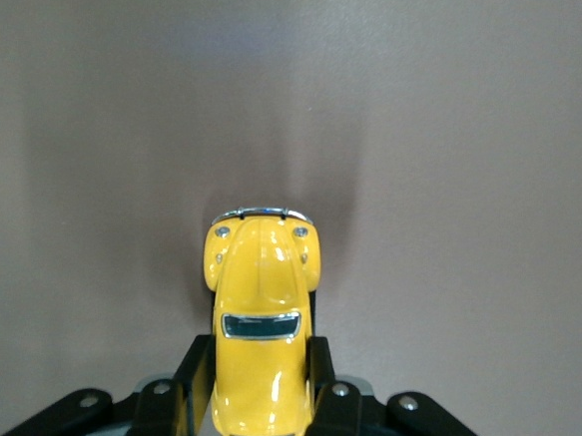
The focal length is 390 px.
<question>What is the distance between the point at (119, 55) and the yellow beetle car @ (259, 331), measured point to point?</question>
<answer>Just about 119 millimeters.</answer>
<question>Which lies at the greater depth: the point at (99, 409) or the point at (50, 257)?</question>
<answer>I think the point at (50, 257).</answer>
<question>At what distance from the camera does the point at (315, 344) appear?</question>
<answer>I'd estimate 147 millimeters.</answer>
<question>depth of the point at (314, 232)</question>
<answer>Depth: 155 millimeters.</answer>
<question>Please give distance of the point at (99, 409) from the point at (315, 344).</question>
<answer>It comes to 75 millimeters.</answer>
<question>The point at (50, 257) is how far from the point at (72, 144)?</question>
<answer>Looks like 48 millimeters.</answer>
